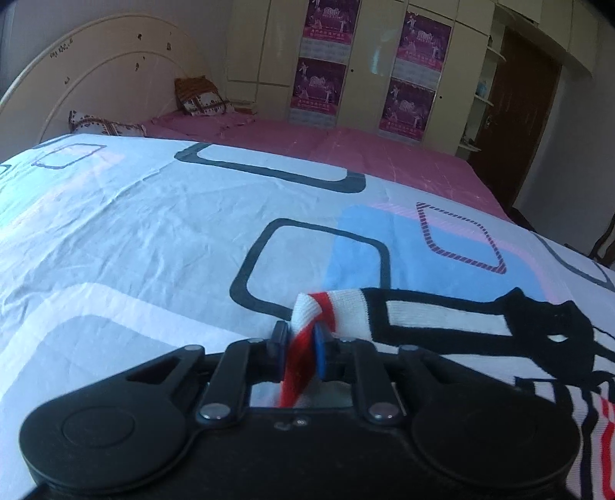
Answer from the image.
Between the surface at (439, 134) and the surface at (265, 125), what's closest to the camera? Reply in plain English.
The surface at (265, 125) is nearer the lens.

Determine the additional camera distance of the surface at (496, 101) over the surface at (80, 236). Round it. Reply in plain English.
The surface at (496, 101) is farther by 1.8 m.

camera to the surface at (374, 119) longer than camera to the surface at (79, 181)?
Yes.

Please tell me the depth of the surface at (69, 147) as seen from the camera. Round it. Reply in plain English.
Around 0.3 m.

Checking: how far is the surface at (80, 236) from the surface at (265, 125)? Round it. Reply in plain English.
It's about 1.5 m.

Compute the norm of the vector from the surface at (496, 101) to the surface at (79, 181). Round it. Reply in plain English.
Estimated: 3.1 m.

